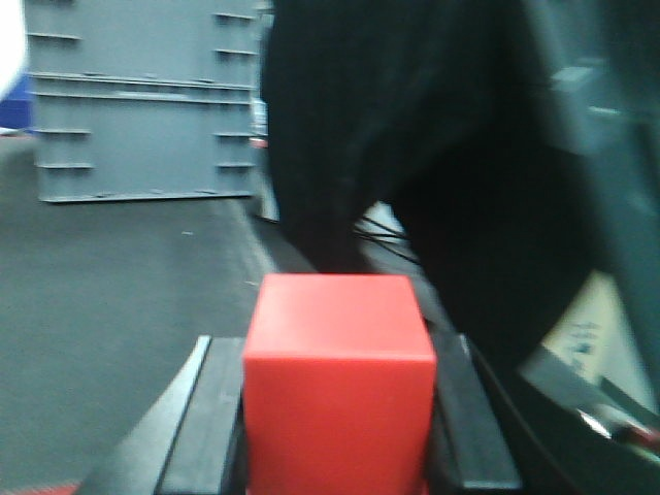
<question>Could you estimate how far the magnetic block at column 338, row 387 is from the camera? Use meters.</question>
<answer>0.082 meters</answer>
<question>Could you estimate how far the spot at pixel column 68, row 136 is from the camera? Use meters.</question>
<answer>1.000 meters</answer>
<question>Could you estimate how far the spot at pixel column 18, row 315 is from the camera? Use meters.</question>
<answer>0.620 meters</answer>
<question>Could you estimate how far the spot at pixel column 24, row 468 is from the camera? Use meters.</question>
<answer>0.406 meters</answer>
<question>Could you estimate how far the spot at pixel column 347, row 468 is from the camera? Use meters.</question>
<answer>0.086 meters</answer>
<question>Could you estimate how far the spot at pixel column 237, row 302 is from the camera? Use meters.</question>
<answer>0.701 meters</answer>
